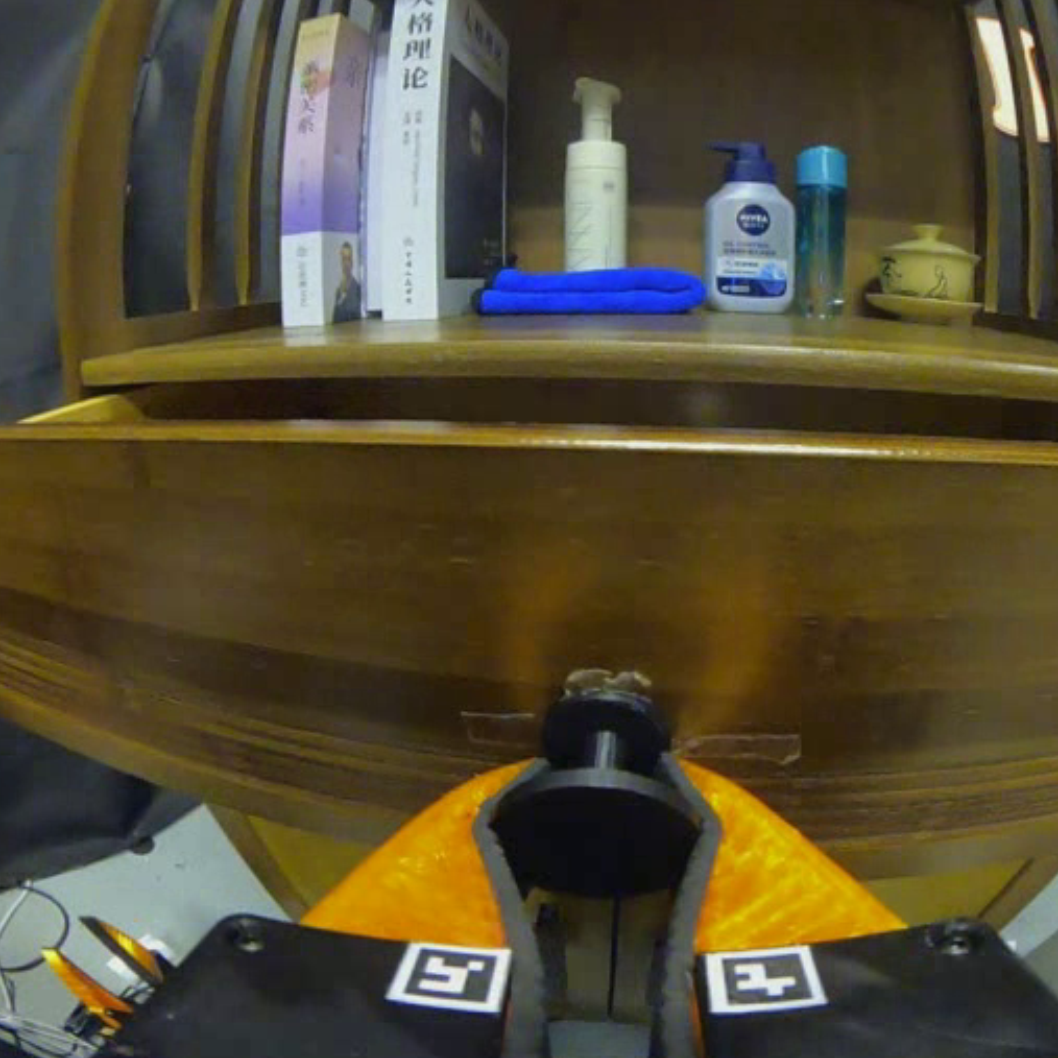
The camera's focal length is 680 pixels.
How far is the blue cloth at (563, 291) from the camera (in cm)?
40.9
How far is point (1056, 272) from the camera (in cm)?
37.4
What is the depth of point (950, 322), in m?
0.434
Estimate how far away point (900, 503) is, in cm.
11.4
